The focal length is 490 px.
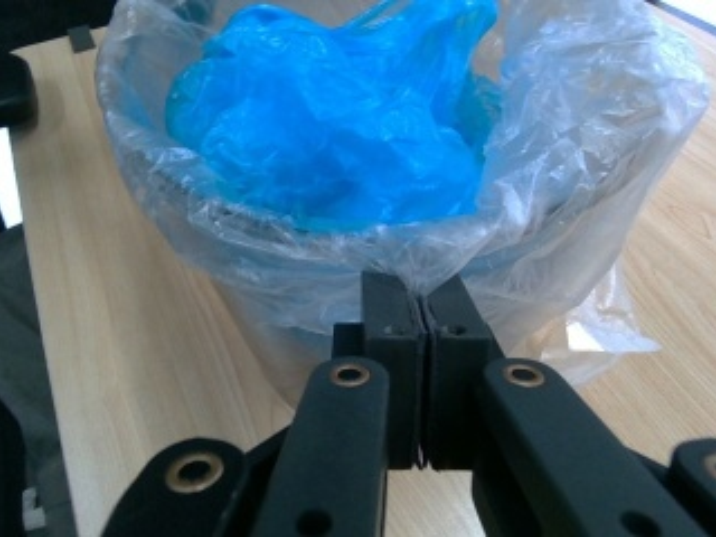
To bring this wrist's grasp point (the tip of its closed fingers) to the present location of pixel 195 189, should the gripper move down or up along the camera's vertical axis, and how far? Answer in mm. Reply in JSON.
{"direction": "up", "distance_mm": 29}

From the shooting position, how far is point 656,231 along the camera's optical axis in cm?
30.9

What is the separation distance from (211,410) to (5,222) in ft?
1.122

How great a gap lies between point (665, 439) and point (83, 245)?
35.3 centimetres

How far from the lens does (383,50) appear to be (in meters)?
0.175

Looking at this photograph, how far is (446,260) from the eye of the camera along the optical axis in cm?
10.4

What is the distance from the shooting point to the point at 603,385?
9.79 inches

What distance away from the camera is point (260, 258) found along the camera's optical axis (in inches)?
4.74

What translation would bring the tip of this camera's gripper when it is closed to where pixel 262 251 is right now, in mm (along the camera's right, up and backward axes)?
(-32, 13, -4)

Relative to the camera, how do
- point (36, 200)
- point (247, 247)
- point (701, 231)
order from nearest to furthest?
point (247, 247) → point (701, 231) → point (36, 200)

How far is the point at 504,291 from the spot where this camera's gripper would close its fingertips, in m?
0.042

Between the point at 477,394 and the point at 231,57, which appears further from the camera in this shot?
the point at 231,57

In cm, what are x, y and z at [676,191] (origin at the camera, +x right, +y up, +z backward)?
(21.9, 5.3, -33.1)

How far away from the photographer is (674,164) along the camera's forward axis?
13.64 inches

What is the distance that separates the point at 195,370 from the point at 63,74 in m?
0.344

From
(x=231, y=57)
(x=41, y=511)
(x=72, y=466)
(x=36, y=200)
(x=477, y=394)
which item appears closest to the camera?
(x=477, y=394)

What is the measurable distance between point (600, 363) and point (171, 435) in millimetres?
223

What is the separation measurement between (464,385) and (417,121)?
97mm

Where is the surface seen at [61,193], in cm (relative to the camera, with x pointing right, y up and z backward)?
(-21.3, 5.4, -34.8)

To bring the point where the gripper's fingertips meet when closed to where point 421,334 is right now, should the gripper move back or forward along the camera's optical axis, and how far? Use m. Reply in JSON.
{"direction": "back", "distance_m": 0.027}

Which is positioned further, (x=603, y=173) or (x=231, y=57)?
(x=231, y=57)

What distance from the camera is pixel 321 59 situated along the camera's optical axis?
16.3 centimetres

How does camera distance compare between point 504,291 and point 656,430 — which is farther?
point 656,430

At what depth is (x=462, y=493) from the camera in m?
0.220

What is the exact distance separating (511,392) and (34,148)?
0.428 meters

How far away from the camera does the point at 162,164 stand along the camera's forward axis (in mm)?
127

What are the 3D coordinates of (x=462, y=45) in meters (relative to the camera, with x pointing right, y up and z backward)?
(0.037, 0.079, -0.171)
